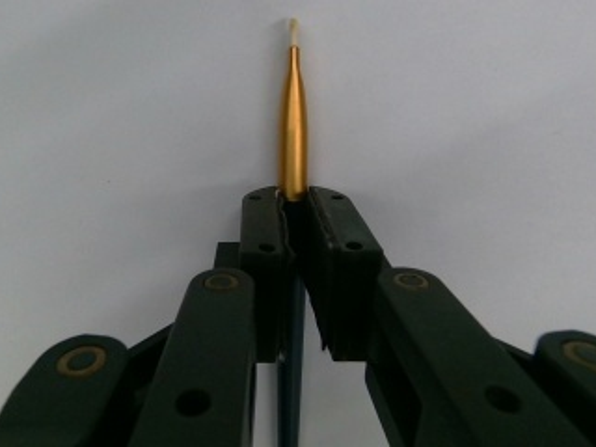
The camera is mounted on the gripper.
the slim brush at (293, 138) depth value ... 3.8 in
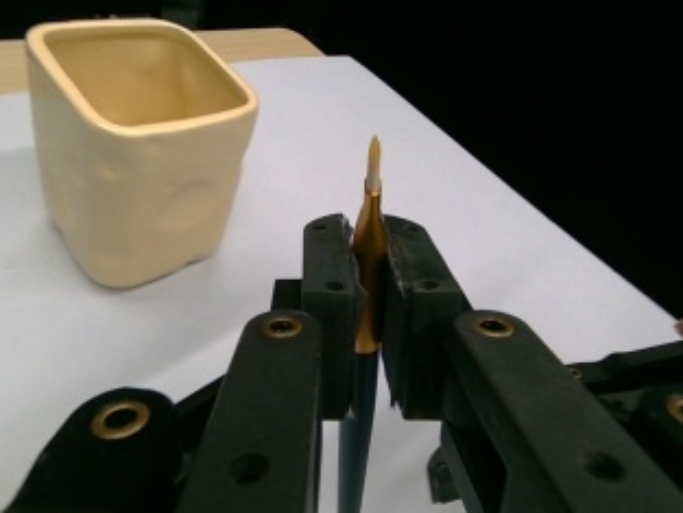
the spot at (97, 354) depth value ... 9.0 in
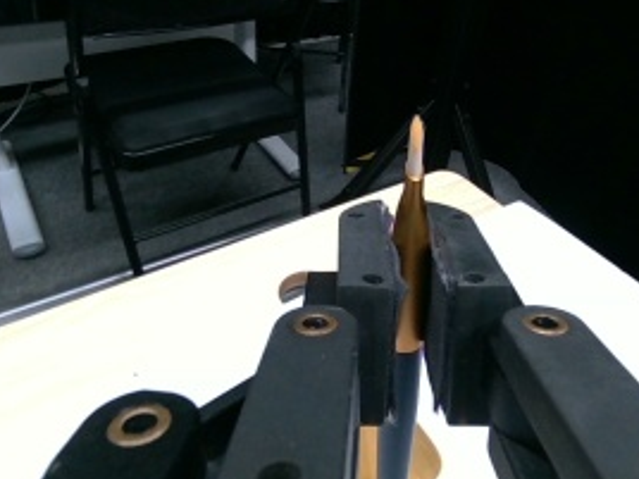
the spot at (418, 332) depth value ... 4.0 in
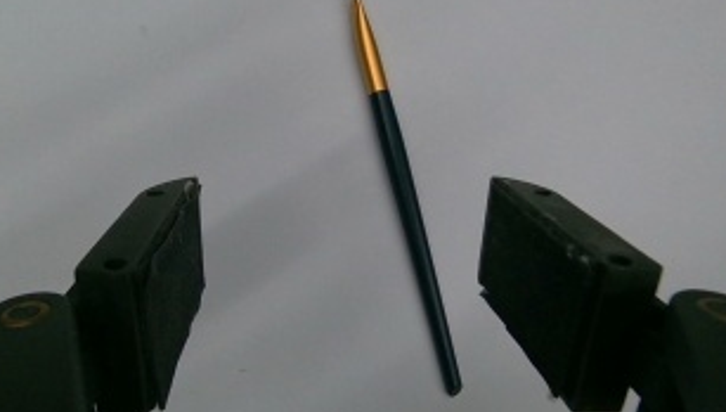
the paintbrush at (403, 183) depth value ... 7.1 in
